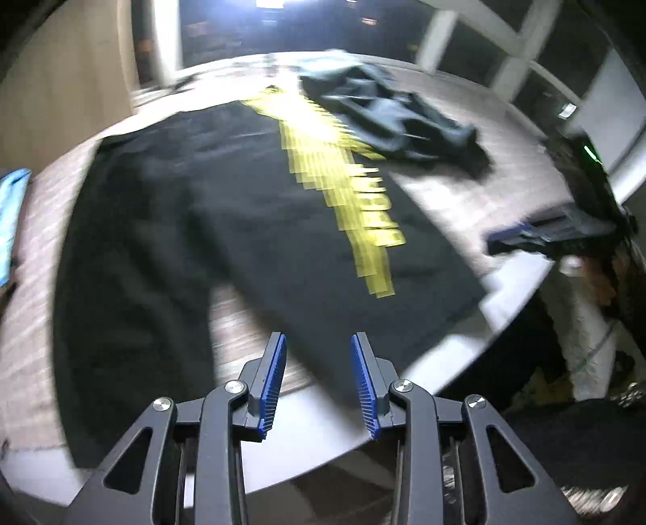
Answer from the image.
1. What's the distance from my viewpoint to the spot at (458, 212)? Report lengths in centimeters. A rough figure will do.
28 centimeters
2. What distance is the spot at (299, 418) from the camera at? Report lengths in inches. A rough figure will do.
7 inches
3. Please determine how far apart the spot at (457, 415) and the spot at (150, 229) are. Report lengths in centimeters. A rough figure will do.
28 centimeters
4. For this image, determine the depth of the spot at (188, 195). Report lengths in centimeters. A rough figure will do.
24 centimeters
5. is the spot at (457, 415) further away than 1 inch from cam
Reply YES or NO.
YES
